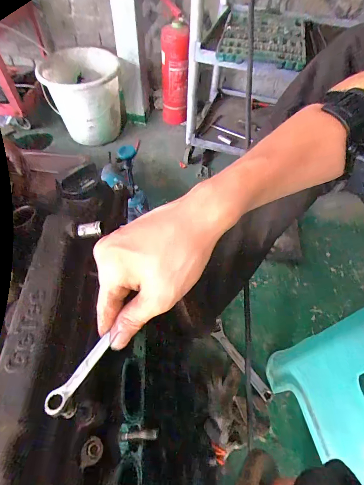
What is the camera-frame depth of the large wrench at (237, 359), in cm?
80.9
